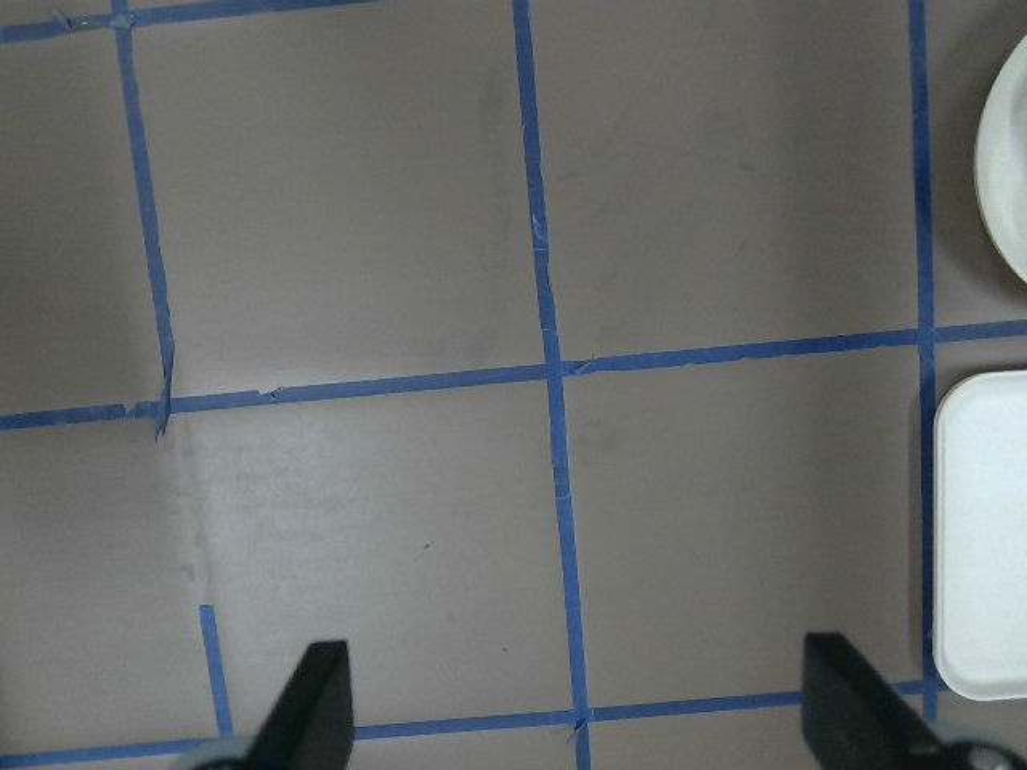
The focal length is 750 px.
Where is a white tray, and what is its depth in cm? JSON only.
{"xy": [982, 417], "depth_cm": 48.2}
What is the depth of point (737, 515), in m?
0.495
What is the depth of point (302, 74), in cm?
45.7
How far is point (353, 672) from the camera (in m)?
0.513
